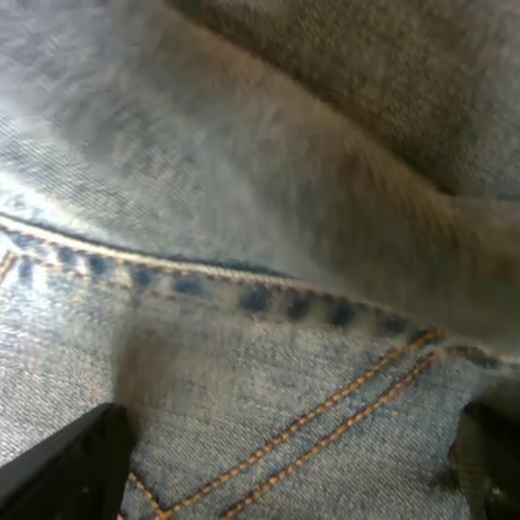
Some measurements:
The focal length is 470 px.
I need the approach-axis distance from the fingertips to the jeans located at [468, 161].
0.3 in
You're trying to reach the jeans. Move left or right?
right
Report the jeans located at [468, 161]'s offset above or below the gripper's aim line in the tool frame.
up by 2.1 in
